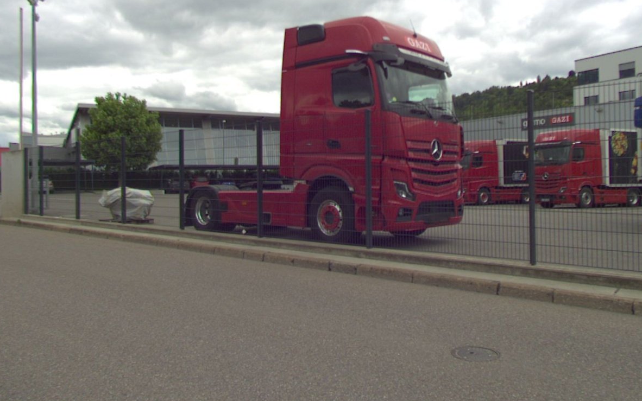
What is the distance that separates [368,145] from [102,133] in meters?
44.8

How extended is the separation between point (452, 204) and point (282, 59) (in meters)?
4.05

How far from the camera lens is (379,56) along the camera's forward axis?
8594mm

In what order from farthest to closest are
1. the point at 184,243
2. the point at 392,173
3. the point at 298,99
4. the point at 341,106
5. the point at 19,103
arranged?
the point at 19,103 > the point at 184,243 > the point at 298,99 > the point at 341,106 > the point at 392,173

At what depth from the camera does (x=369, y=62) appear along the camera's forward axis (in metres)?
8.62

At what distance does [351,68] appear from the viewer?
8.69m

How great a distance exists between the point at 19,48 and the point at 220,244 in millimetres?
13421

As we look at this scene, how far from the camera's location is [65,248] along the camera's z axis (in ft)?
35.8

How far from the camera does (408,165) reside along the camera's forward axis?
8.60m

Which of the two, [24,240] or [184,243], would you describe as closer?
[184,243]

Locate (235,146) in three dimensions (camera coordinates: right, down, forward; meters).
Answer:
(-1.63, -1.01, 10.30)

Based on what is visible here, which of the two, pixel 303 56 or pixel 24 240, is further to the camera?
pixel 24 240

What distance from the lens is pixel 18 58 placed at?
18.5 metres

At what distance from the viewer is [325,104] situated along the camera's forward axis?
9237mm

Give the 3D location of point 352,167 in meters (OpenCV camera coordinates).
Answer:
(0.51, -0.52, 8.82)

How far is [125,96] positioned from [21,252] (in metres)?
41.5

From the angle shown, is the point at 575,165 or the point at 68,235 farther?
the point at 575,165

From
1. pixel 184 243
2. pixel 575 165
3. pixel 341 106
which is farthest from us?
pixel 575 165

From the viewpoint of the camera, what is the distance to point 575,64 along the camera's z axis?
255ft

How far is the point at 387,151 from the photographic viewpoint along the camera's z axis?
27.8 ft

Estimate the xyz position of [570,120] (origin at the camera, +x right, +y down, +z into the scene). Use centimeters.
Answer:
(2071, -647, 4444)

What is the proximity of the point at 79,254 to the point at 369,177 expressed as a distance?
224 inches

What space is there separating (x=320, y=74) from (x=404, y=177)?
2.37 metres
